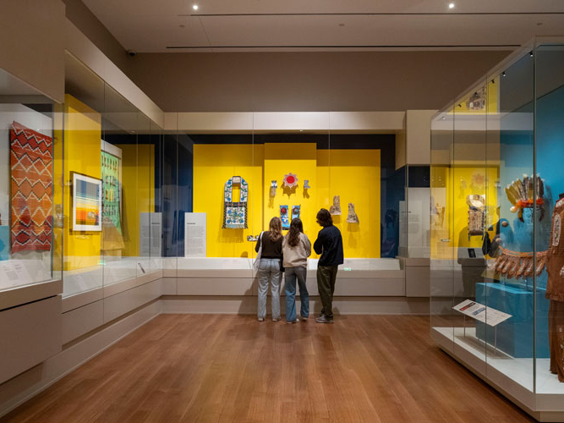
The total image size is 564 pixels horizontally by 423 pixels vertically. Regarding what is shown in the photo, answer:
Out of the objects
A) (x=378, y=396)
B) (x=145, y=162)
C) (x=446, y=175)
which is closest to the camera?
(x=378, y=396)

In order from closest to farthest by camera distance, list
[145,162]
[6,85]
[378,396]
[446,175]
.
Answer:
[6,85]
[378,396]
[446,175]
[145,162]

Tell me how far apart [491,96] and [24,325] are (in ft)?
13.6

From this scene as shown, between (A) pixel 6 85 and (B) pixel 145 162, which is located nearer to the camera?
(A) pixel 6 85

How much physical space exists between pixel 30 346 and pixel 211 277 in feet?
14.5

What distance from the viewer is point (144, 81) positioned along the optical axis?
9.03 meters

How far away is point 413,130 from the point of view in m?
7.99

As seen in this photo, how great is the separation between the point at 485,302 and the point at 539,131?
64.5 inches

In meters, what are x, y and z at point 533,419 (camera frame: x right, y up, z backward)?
(1.76, -1.46, -3.48)

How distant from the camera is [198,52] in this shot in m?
8.96

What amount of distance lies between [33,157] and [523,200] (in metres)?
3.71

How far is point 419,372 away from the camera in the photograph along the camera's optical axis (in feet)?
15.2

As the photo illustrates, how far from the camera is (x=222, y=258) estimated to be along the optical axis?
7953mm

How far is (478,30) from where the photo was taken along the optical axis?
26.3 ft

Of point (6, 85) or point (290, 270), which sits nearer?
point (6, 85)

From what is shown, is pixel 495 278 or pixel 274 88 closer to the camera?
pixel 495 278

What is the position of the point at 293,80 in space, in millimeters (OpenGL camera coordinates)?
(214, 2399, -8988)

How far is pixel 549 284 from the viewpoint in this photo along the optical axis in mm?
3512

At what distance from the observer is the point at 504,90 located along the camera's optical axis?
4.03 m

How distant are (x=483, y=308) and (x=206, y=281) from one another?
4.51 metres

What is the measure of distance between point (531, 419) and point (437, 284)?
2129 millimetres

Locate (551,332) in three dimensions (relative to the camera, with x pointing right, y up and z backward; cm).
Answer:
(192, -86, -355)

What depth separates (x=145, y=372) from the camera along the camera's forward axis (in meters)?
4.46
